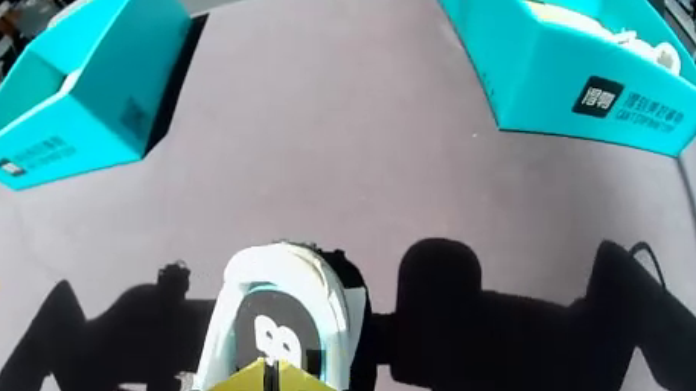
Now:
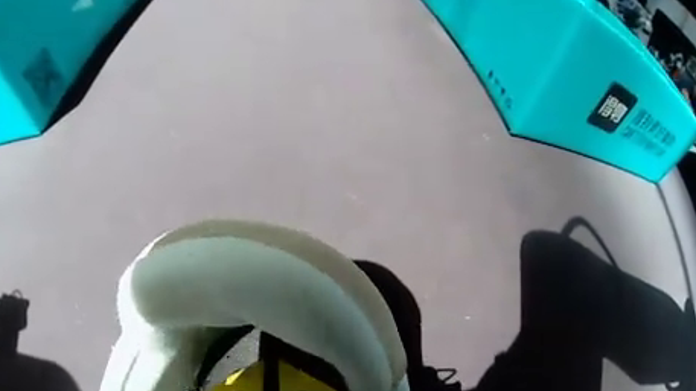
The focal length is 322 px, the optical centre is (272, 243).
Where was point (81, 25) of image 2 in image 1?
[152, 67]
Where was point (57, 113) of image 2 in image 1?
[151, 141]
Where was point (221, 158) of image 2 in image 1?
[277, 174]
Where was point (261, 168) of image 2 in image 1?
[303, 179]
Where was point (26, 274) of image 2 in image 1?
[152, 259]
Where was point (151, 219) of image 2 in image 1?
[235, 218]
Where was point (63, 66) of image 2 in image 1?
[146, 105]
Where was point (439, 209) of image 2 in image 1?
[424, 200]
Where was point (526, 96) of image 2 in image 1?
[506, 98]
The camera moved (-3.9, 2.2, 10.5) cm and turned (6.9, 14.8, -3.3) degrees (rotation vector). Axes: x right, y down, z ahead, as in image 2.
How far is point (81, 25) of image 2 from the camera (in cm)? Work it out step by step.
Same point in image 1: (152, 67)
Lens distortion: too large to triangulate
Depth ~ 23.5 cm
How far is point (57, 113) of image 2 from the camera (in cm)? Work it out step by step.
Same point in image 1: (151, 141)
Lens distortion: too large to triangulate
Depth ~ 23.5 cm
